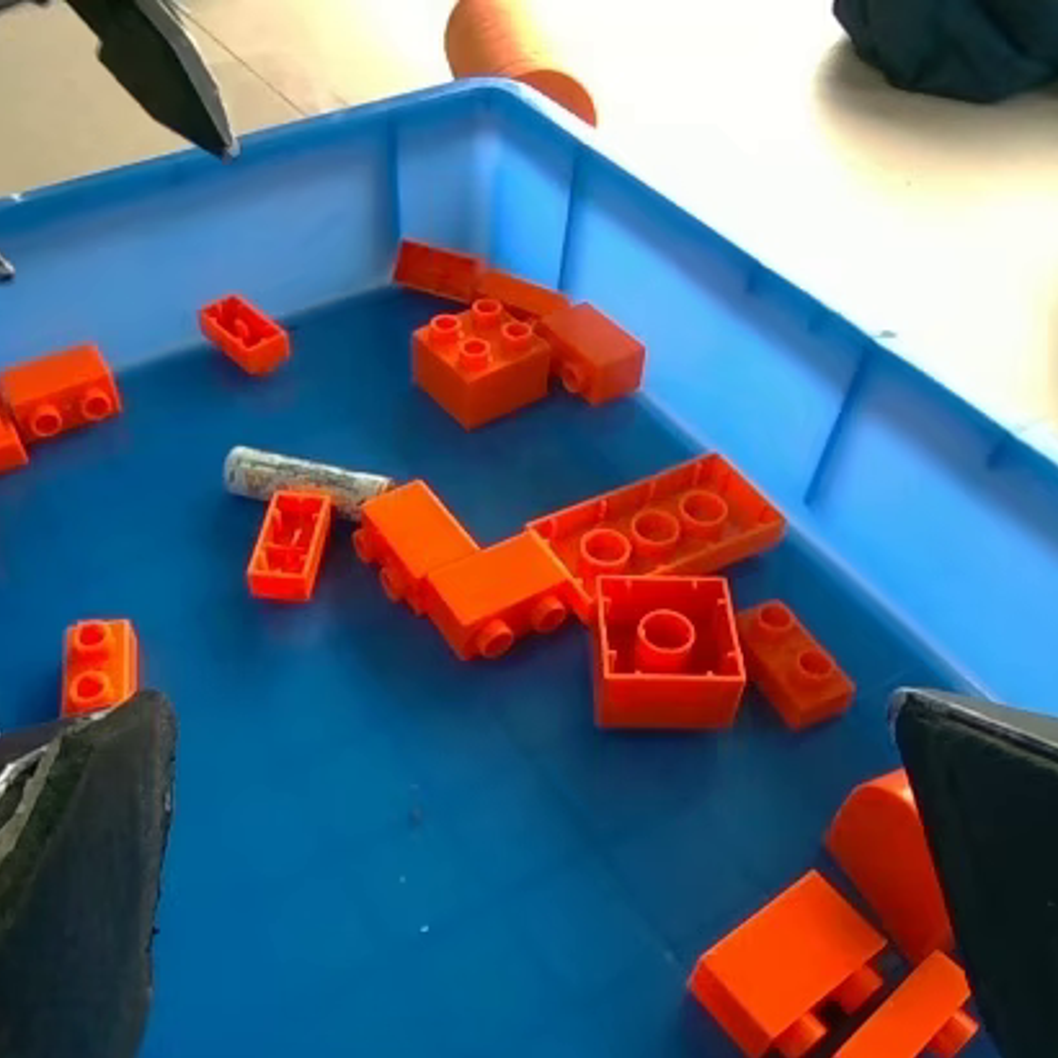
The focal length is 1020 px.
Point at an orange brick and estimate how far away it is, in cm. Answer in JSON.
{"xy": [798, 956], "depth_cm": 18.4}
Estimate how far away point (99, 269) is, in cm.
30.6
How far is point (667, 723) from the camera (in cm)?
22.9
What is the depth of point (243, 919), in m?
0.207
